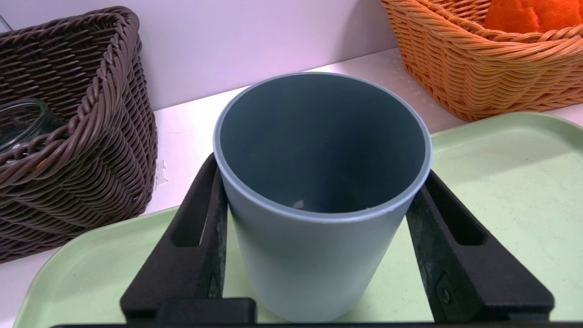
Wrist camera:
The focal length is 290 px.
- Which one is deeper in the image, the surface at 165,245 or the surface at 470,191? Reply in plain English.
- Checking the surface at 470,191 against the surface at 165,245, the farther from the camera turns out to be the surface at 470,191.
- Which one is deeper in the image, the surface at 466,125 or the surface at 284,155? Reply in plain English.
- Checking the surface at 284,155 against the surface at 466,125, the farther from the camera turns out to be the surface at 466,125.
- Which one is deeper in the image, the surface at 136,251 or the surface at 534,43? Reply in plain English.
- Checking the surface at 534,43 against the surface at 136,251, the farther from the camera turns out to be the surface at 136,251.
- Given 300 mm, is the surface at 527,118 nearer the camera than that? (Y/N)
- Y
